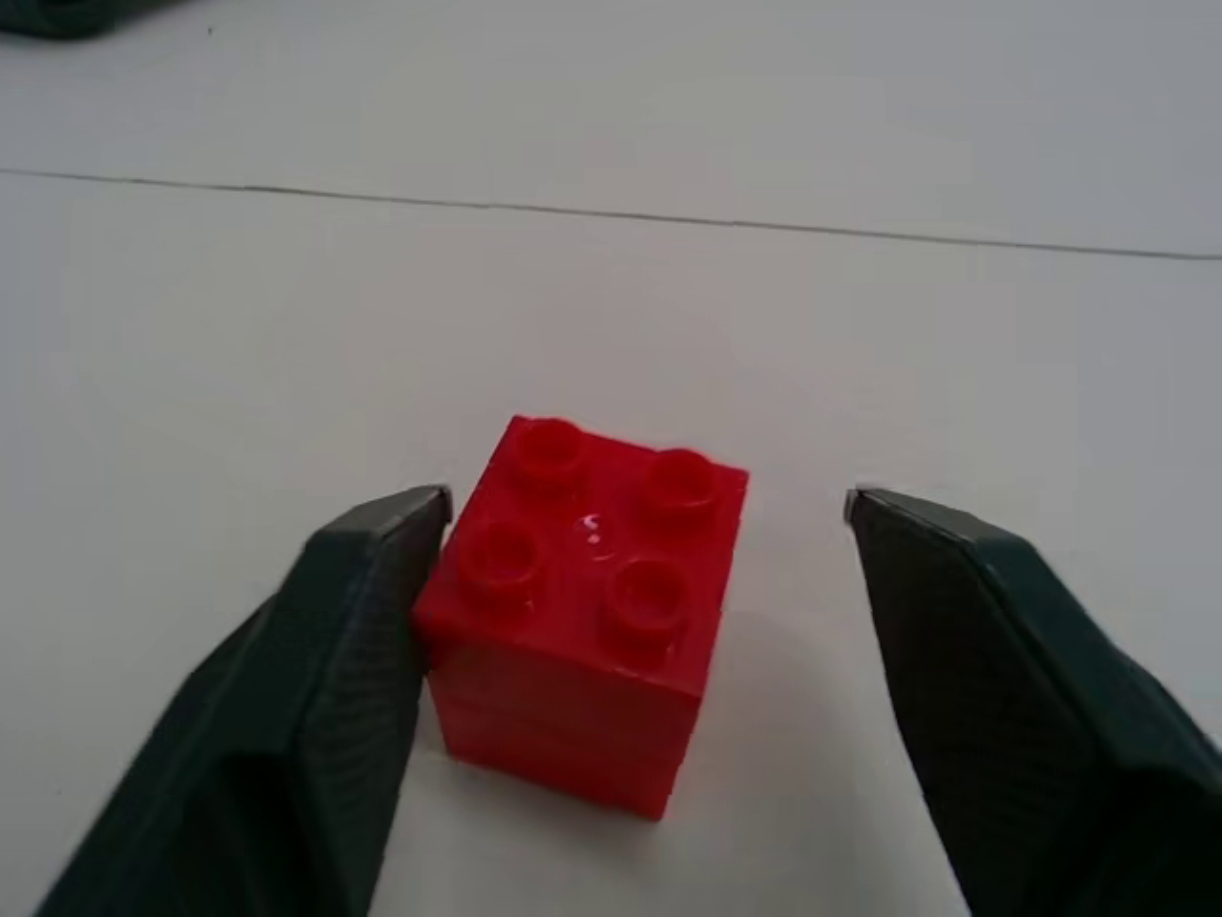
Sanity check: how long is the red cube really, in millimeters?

45

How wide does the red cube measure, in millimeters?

30

